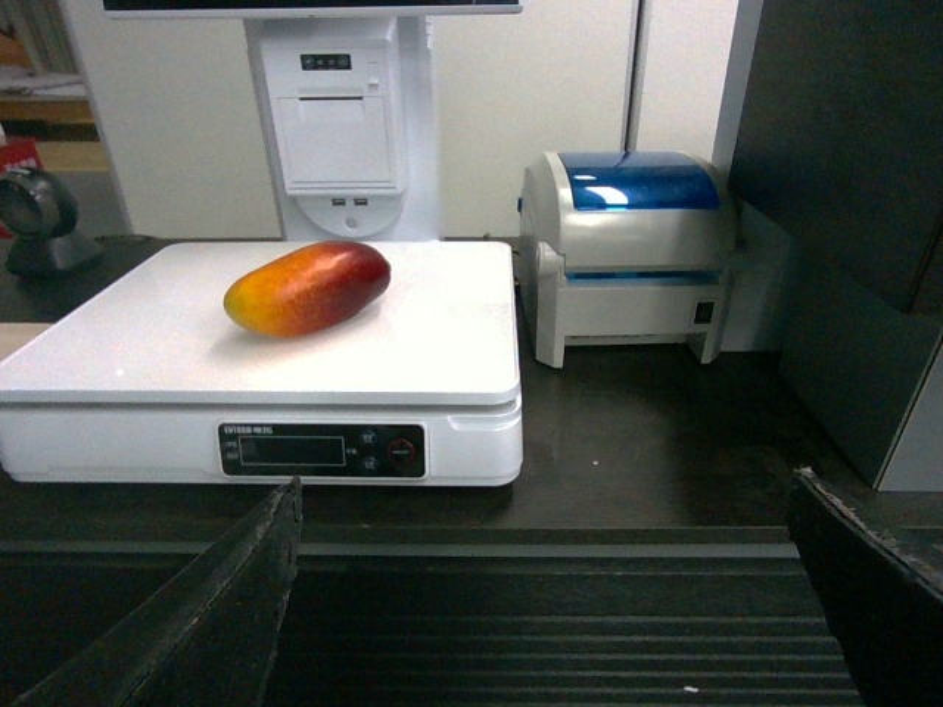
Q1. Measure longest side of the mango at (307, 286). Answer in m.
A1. 0.110 m.

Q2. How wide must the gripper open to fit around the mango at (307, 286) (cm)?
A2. 5.8 cm.

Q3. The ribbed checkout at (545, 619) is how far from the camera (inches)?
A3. 16.5 in.

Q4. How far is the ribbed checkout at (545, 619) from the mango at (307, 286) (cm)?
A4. 28.3 cm.

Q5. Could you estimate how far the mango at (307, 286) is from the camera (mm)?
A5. 402 mm.

